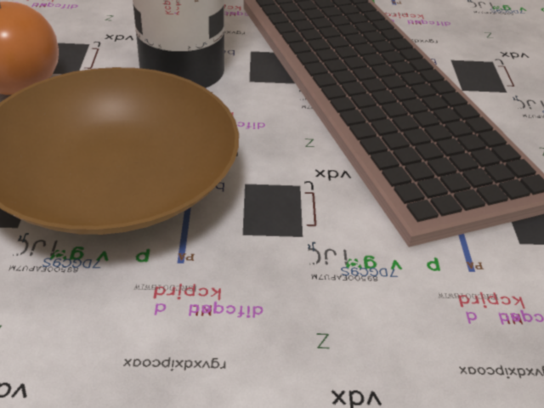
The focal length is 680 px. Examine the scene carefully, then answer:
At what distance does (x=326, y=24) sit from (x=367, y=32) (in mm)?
41

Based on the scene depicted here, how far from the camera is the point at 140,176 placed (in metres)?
0.497

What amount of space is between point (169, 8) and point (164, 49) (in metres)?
0.038

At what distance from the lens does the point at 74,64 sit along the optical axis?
61.2 centimetres

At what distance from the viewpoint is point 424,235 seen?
45.7 cm

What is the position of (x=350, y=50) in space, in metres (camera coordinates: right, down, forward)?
(0.072, -0.140, 0.620)

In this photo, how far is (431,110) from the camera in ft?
1.834

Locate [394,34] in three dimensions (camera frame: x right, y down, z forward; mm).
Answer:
(117, -162, 647)

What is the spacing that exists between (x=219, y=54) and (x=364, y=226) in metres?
0.214

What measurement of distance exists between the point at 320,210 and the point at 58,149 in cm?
20.4

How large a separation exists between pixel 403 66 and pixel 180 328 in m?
0.329

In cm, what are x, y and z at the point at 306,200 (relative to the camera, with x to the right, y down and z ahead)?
(2.5, -0.3, 49.2)

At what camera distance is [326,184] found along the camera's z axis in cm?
50.6

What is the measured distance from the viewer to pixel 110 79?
540 millimetres

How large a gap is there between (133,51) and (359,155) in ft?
0.830

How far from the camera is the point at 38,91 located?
519mm

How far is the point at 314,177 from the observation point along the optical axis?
1.679 ft

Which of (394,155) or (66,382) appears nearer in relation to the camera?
(66,382)

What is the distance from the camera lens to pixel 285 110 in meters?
0.574
